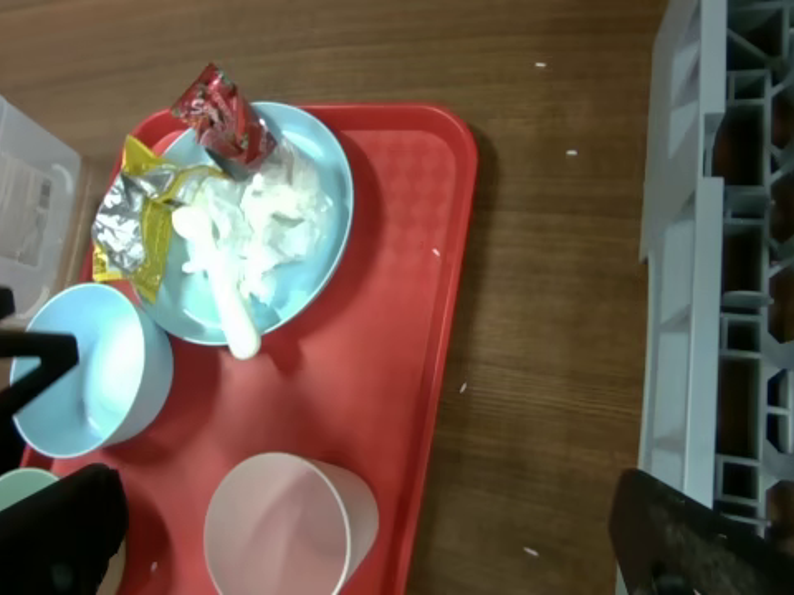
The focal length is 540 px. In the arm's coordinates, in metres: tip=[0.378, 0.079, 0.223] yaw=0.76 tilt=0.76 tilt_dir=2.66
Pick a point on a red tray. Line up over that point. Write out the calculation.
Red tray: at (328, 399)
Going straight down, the gripper lands at: (482, 464)
Gap right in the image ≈ -0.095 m
Gap up in the image ≈ 0.039 m
Image right, in the arm's axes = (cos(yaw), sin(yaw)) = (cos(0.76), sin(0.76)) = (0.725, 0.689)
Image up, in the arm's axes = (-sin(yaw), cos(yaw)) = (-0.689, 0.725)
Move = gap right * image right + gap up * image up = -0.095 * (0.725, 0.689) + 0.039 * (-0.689, 0.725) = (-0.096, -0.037) m
Goal = tip + move = (0.378, 0.079) + (-0.096, -0.037) = (0.282, 0.042) m
Distance to move = sqrt((-0.096)^2 + (-0.037)^2) = 0.103 m
Already lined up (within 0.02 m)? 0.103 >= 0.02, so no
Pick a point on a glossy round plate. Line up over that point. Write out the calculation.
Glossy round plate: at (181, 311)
Going straight down, the gripper lands at: (482, 464)
Gap right in the image ≈ -0.212 m
Gap up in the image ≈ 0.106 m
Image right, in the arm's axes = (cos(yaw), sin(yaw)) = (cos(0.76), sin(0.76)) = (0.725, 0.689)
Image up, in the arm's axes = (-sin(yaw), cos(yaw)) = (-0.689, 0.725)
Move = gap right * image right + gap up * image up = -0.212 * (0.725, 0.689) + 0.106 * (-0.689, 0.725) = (-0.227, -0.069) m
Goal = tip + move = (0.378, 0.079) + (-0.227, -0.069) = (0.151, 0.010) m
Distance to move = sqrt((-0.227)^2 + (-0.069)^2) = 0.237 m
Already lined up (within 0.02 m)? 0.237 >= 0.02, so no
